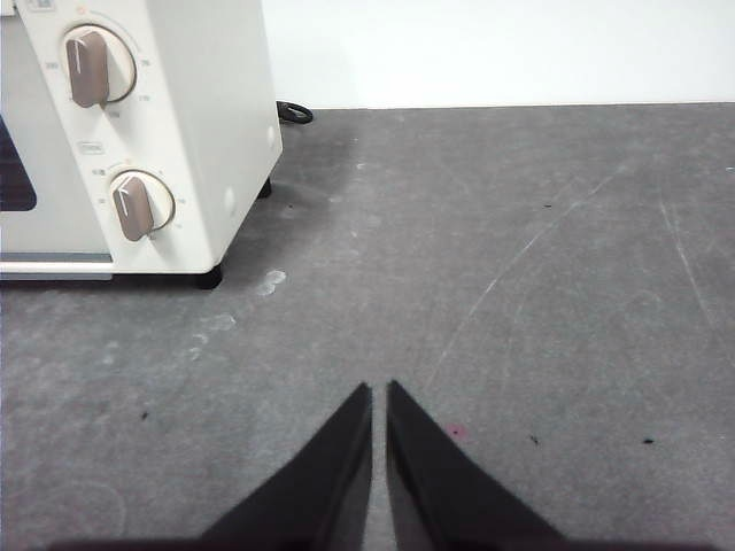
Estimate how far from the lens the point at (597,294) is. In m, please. 0.341 metres
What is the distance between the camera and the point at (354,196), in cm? 47.3 centimetres
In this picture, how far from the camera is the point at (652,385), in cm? 27.5 centimetres
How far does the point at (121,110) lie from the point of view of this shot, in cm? 26.8 centimetres
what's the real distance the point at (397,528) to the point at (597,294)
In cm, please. 27.8 centimetres
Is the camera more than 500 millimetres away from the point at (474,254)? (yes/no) no
